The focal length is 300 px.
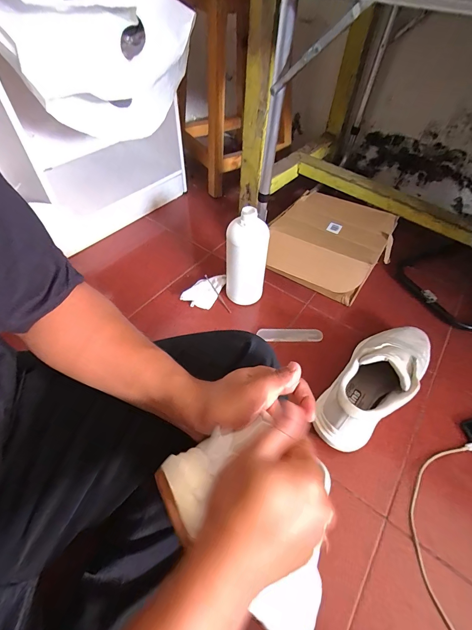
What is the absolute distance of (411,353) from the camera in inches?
21.51

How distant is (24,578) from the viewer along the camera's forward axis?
306mm

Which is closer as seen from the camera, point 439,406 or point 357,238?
point 439,406

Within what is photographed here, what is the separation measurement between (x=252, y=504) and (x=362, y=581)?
1.172ft

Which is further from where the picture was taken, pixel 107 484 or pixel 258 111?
pixel 258 111

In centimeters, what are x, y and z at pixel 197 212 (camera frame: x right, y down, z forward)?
(-13.4, -36.1, 103.4)

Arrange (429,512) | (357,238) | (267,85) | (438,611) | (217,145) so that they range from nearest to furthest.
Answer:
(438,611), (429,512), (267,85), (357,238), (217,145)

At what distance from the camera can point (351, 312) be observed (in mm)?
708

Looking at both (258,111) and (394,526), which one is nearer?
(394,526)

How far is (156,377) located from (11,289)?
0.148 metres

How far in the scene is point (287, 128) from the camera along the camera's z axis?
968mm

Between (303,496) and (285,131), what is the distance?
1.075 m

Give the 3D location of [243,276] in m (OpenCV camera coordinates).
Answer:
(0.016, -0.087, 0.660)

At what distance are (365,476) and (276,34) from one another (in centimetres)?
75.1

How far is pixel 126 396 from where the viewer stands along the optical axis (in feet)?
1.026

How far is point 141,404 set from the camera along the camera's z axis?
0.309 metres

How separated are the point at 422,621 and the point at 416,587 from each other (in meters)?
0.031

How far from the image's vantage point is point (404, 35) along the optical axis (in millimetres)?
680

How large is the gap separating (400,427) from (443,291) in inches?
17.48

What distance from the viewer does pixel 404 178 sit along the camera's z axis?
0.971 metres

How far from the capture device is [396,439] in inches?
20.83

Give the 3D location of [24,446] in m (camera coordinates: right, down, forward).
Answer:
(-0.220, 0.136, 0.322)

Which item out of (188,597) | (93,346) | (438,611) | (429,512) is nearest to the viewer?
(188,597)
